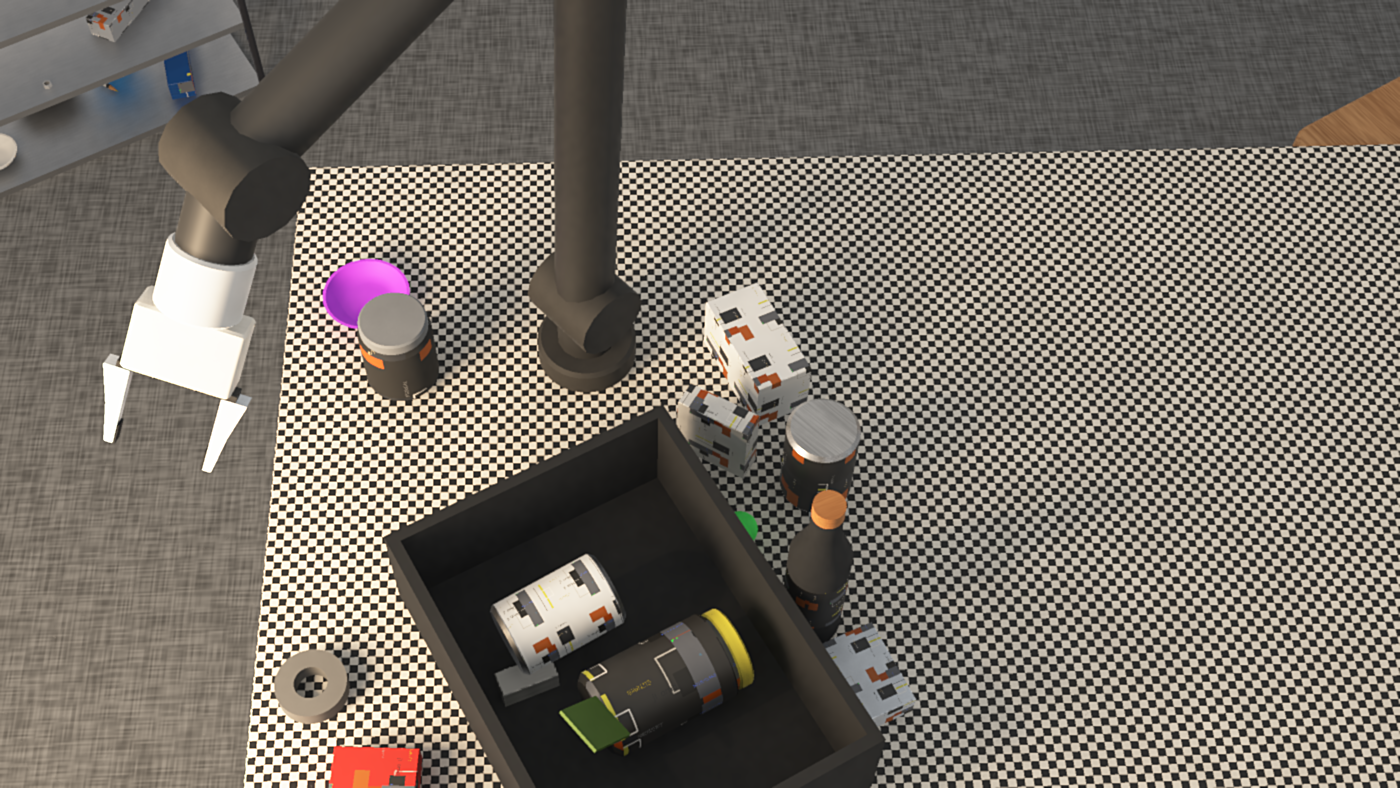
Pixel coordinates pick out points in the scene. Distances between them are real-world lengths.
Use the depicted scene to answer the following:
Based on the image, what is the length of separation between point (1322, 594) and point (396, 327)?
3.198 feet

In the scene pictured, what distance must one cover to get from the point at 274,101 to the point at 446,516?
0.48 meters

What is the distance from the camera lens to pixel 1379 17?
338.7 centimetres

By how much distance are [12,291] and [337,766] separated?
165.0cm

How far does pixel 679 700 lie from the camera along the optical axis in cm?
162.2

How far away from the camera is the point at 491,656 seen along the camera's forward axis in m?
1.72

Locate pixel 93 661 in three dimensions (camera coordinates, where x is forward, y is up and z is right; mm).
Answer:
(2608, -395, -895)

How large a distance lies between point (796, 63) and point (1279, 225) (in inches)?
55.44

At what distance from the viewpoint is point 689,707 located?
163.0cm

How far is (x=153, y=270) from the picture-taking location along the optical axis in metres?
2.99

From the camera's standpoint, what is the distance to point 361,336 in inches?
70.93

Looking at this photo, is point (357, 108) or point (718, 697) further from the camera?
point (357, 108)

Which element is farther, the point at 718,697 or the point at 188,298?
the point at 718,697

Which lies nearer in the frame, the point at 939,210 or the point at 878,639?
the point at 878,639

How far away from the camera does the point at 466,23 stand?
331.9 centimetres

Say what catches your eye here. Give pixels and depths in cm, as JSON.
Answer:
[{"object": "bowl", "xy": [360, 288], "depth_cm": 194.7}]

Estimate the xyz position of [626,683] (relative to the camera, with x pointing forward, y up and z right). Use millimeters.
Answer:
(1613, -264, -67)

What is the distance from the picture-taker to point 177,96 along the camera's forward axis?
10.424 feet
